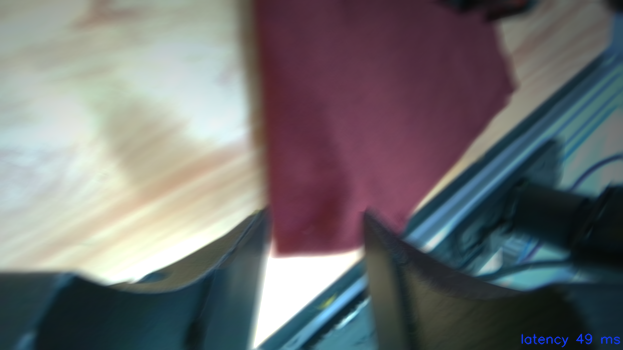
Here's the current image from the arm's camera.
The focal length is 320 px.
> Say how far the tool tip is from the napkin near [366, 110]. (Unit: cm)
9.4 cm
